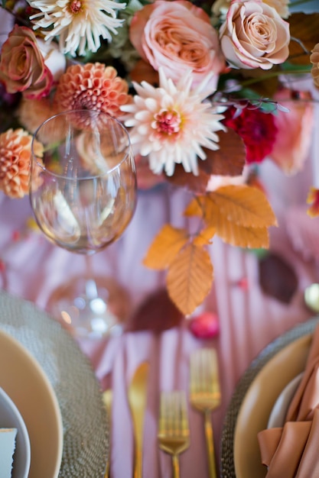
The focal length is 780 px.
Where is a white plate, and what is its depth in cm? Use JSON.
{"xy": [283, 403], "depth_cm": 62.1}
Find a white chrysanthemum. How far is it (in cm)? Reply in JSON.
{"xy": [173, 124], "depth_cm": 63.6}
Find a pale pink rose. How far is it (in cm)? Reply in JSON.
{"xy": [293, 132], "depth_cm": 79.9}
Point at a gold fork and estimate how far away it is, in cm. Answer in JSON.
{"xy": [174, 426], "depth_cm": 69.6}
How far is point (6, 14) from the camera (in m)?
0.673
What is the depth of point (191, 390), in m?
0.728
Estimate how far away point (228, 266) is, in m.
0.836
